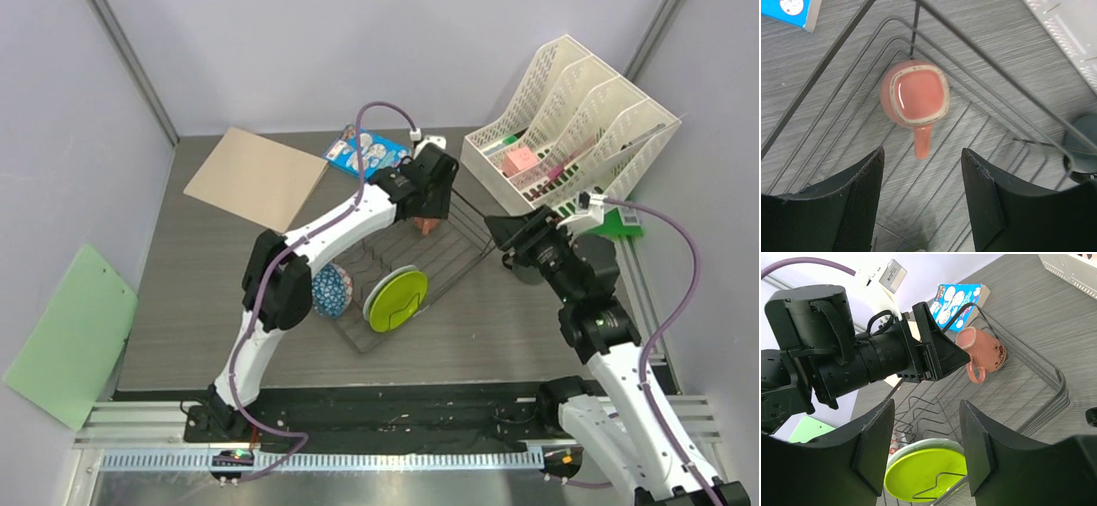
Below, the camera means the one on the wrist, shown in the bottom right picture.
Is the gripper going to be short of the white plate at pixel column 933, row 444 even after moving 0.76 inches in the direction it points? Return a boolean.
true
